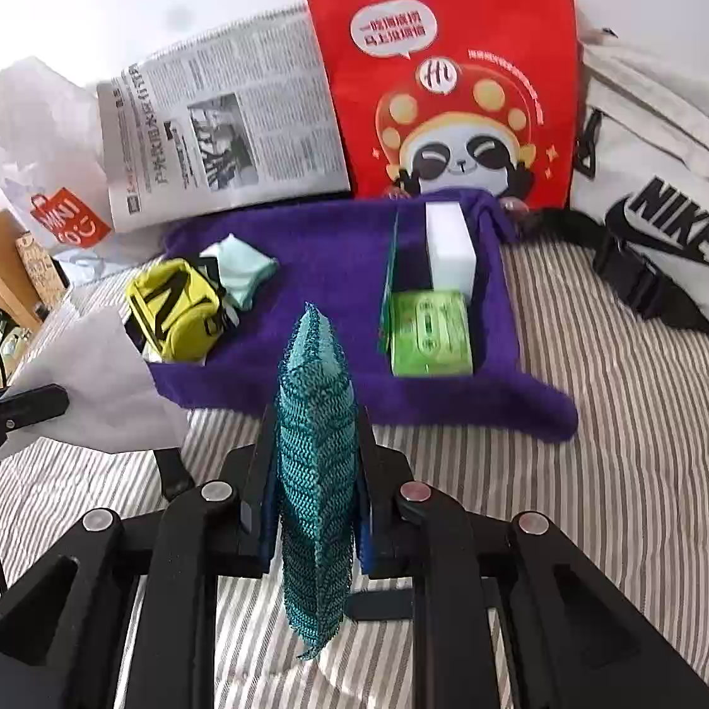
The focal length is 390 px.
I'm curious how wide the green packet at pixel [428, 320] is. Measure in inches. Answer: around 2.1 inches
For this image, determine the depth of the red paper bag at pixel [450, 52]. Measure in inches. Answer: around 10.1 inches
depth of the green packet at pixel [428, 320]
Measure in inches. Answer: around 10.2 inches
